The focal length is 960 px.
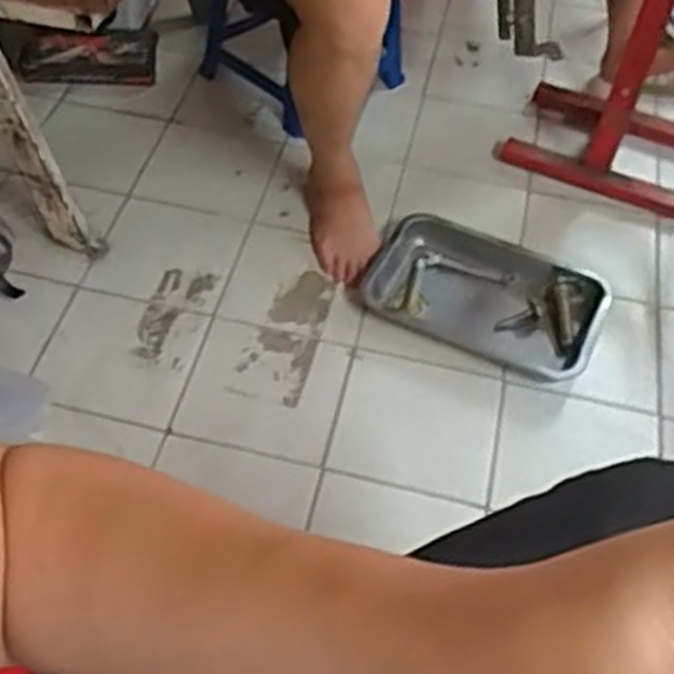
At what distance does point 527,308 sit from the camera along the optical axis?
132.0 centimetres

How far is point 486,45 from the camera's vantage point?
166.0cm

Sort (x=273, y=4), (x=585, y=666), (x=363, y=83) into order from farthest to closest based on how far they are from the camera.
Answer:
(x=273, y=4)
(x=363, y=83)
(x=585, y=666)

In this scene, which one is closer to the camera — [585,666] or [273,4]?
[585,666]

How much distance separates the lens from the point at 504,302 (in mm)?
1329

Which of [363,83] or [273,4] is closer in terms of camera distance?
[363,83]

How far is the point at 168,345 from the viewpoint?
1234 mm

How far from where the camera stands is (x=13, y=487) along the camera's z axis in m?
0.357

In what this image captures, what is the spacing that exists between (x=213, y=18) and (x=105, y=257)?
540 mm

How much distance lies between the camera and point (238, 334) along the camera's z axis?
126.4cm

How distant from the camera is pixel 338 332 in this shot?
1.276 meters

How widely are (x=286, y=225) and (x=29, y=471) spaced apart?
105.6 centimetres

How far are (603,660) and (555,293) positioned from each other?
1.145m

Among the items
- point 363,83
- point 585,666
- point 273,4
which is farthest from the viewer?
point 273,4

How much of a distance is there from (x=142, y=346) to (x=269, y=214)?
0.990 ft

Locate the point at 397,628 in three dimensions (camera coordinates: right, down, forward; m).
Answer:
(0.014, 0.073, 0.246)

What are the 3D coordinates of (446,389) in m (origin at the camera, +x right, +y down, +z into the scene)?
(0.135, 0.065, 1.233)

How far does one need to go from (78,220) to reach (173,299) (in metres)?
0.170

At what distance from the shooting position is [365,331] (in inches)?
50.46

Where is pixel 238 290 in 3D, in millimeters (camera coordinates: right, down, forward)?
(-138, -65, 1309)

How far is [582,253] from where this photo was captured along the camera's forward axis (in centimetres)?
142.1

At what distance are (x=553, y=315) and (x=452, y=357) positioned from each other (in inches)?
6.06
